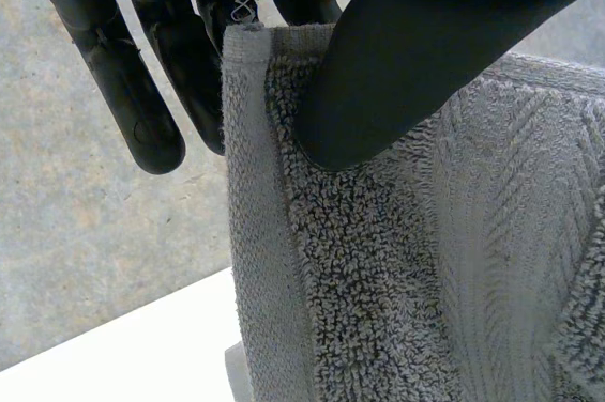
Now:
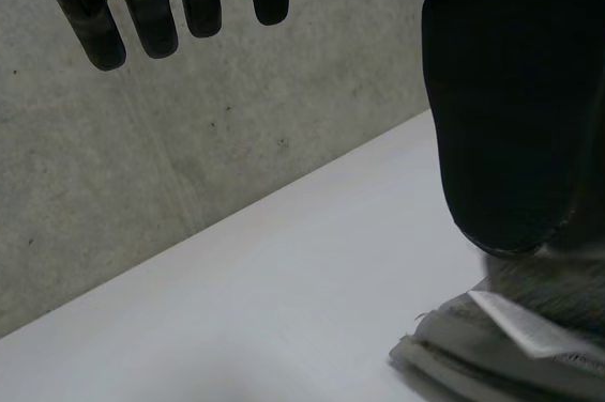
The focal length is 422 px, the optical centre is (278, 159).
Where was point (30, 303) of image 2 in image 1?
[165, 277]
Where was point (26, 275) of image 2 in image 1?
[163, 251]
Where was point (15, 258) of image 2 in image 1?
[155, 234]
